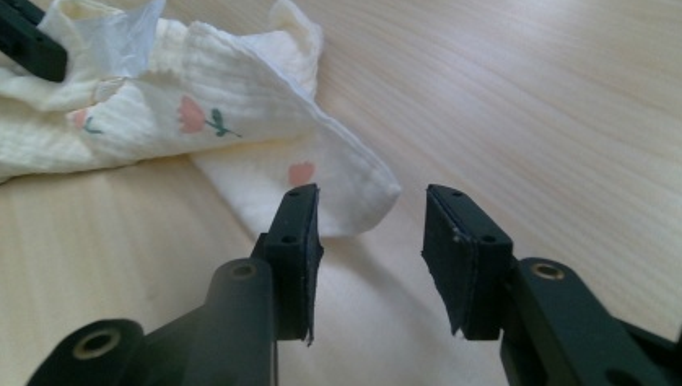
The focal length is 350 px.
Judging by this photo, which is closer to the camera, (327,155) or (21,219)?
(327,155)

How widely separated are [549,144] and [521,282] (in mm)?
135

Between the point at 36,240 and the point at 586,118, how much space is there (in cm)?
28.1

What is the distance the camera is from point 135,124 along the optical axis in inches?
7.26

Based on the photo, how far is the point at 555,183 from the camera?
0.161m

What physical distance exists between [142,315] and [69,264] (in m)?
0.049

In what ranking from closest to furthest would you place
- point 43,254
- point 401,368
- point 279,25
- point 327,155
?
point 401,368, point 327,155, point 43,254, point 279,25

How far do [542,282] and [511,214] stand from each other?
9.5 centimetres

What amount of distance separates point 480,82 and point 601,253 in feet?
0.377

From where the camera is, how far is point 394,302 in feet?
0.444

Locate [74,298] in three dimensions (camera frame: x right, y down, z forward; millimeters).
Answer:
(-112, 44, 147)

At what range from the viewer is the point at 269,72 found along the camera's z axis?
15.5cm

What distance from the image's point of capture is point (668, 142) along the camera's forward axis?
0.557 feet

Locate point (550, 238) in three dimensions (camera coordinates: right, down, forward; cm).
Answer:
(8.7, 1.9, 14.5)

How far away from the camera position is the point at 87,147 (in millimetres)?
188

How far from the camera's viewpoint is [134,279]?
0.492 ft

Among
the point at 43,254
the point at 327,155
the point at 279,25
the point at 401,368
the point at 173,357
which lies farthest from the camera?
the point at 279,25

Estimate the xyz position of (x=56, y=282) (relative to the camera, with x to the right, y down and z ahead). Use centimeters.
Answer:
(-12.4, 3.9, 15.2)

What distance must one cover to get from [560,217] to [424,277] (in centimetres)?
6.6

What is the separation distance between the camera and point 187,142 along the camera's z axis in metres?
0.179

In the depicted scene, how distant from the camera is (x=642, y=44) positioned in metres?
0.217

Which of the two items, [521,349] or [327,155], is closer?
[521,349]

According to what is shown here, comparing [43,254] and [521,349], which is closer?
[521,349]
